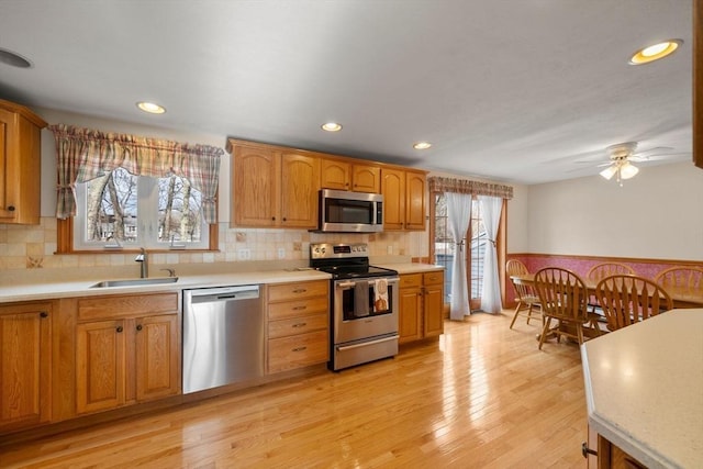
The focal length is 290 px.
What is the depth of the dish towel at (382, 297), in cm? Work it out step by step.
Endpoints: (380, 278), (381, 311)
True size ≈ 33.3 cm
Size in pixels = √((381 - 380)² + (311 - 278)²) = 33 px
Depth = focal length × true size / size in pixels = 290 × 33.3 / 33 = 292.6 cm
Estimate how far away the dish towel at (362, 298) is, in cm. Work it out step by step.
Endpoints: (360, 280), (361, 317)
True size ≈ 35.7 cm
Size in pixels = √((361 - 360)² + (317 - 280)²) = 37 px
Depth = focal length × true size / size in pixels = 290 × 35.7 / 37 = 279.8 cm
